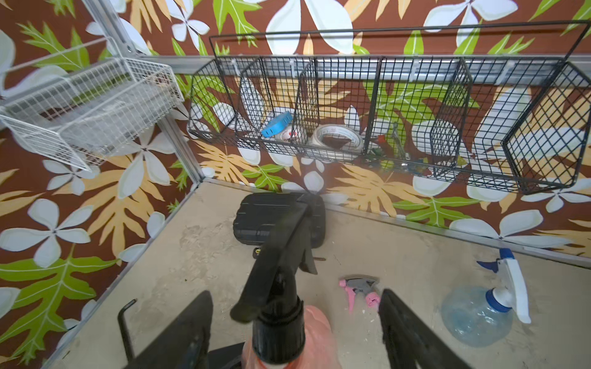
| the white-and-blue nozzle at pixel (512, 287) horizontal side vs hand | right |
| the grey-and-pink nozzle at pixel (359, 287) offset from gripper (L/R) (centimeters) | right: 14.7 |
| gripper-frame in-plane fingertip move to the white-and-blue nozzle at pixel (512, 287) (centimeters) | right: 31.5, then down: 17.2 |
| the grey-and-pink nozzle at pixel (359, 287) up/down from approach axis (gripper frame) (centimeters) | down: 31.9 |
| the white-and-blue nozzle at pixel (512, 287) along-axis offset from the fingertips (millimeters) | 147 |
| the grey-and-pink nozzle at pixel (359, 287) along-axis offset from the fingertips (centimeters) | 26.3 |
